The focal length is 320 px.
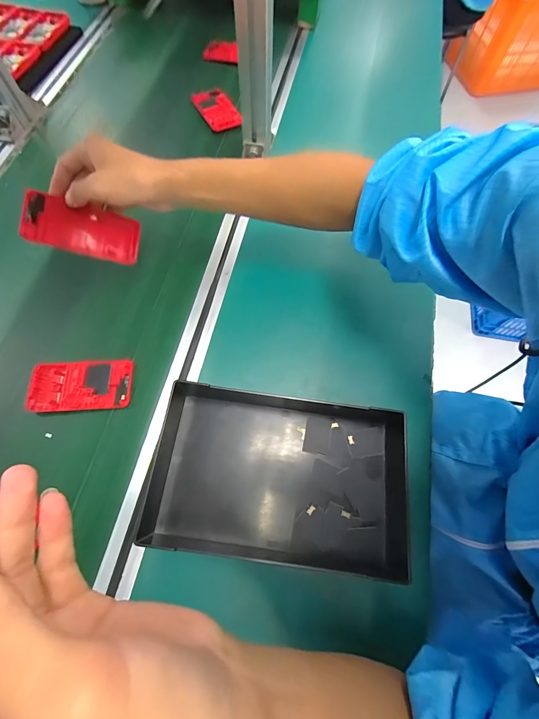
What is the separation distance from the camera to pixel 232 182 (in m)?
0.357

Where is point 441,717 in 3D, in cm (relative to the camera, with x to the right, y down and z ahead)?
(10.9, 22.6, 20.0)

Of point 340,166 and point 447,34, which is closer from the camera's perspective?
point 340,166

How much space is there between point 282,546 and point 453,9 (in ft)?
6.218

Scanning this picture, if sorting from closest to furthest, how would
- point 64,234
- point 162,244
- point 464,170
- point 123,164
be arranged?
1. point 464,170
2. point 123,164
3. point 64,234
4. point 162,244

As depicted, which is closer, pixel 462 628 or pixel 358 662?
pixel 358 662

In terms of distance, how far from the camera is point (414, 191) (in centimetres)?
27.8

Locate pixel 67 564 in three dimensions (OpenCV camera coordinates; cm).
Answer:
(-10.6, 10.8, 16.7)

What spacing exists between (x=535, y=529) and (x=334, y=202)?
14.31 inches

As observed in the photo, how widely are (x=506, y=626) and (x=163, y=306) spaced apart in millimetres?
600

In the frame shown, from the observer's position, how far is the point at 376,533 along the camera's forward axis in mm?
342

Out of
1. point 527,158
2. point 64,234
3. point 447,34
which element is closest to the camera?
point 527,158

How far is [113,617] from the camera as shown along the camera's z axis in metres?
0.158

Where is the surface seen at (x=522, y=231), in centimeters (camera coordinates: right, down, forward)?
(17.8, -9.0, 22.4)

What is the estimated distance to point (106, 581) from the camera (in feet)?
0.943

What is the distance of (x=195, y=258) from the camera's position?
0.488 metres

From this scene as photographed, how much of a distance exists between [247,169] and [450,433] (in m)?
0.424

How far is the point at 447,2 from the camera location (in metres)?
1.193

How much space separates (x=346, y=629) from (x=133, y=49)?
1174mm

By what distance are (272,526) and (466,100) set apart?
2.352 metres

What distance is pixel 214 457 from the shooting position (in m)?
0.363

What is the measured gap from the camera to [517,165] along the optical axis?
22.8cm

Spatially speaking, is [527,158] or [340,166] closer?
[527,158]
